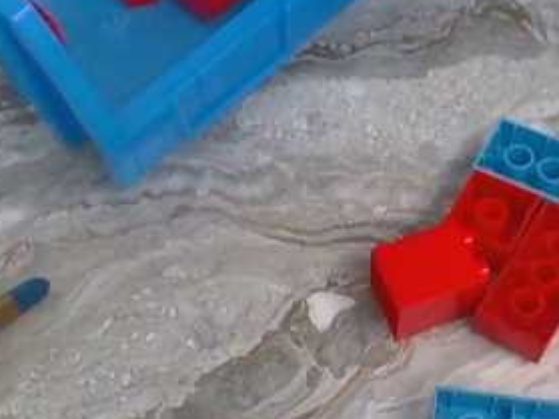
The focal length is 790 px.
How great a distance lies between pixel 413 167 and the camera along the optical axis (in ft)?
1.29

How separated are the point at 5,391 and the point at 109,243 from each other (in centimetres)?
8.7

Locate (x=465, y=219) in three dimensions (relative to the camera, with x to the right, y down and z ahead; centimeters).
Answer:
(8.3, 0.5, 35.5)

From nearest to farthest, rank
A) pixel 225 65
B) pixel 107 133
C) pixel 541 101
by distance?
pixel 107 133 → pixel 225 65 → pixel 541 101

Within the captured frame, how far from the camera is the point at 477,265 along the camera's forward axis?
0.33 meters

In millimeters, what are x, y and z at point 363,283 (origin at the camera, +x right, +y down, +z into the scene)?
(39, 35, 363)

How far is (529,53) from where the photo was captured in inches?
16.71

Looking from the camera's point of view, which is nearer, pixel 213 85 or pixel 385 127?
pixel 213 85

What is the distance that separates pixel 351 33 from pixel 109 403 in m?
0.24

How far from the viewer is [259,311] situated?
0.36m

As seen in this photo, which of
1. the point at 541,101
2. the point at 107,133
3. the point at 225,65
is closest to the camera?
the point at 107,133

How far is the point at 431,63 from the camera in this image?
0.43 meters

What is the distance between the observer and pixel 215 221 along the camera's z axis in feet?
1.28

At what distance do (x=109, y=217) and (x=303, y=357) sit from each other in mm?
126

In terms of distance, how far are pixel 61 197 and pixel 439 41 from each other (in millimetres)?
217

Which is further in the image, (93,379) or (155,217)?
(155,217)

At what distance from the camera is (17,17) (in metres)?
0.32

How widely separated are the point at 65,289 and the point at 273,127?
135mm

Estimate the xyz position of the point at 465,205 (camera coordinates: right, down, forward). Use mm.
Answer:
(83, -1, 358)

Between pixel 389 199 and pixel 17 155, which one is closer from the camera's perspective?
pixel 389 199

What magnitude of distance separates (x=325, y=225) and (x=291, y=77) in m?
0.10

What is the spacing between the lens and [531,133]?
370 millimetres

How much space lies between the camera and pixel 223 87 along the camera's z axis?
387 millimetres
